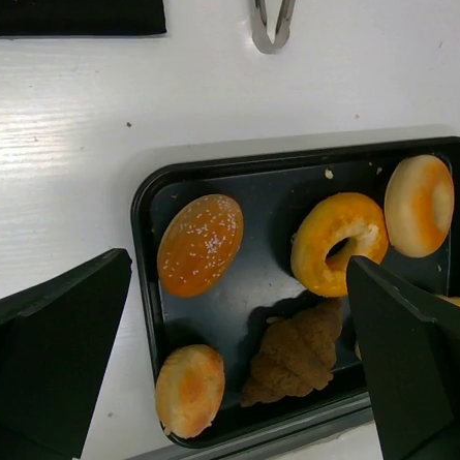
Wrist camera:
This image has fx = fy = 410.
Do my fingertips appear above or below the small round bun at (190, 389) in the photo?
Above.
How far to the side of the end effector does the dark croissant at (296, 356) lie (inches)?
Right 1.6in.
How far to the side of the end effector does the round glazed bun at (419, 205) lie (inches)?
Right 5.7in.
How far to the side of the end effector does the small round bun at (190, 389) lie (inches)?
Left 1.5in.
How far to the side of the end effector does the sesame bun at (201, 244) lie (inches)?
Left 1.2in.
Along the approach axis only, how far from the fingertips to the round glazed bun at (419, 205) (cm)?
14.1cm.
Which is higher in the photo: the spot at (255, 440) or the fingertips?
The fingertips.
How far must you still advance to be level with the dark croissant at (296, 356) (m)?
0.040m.
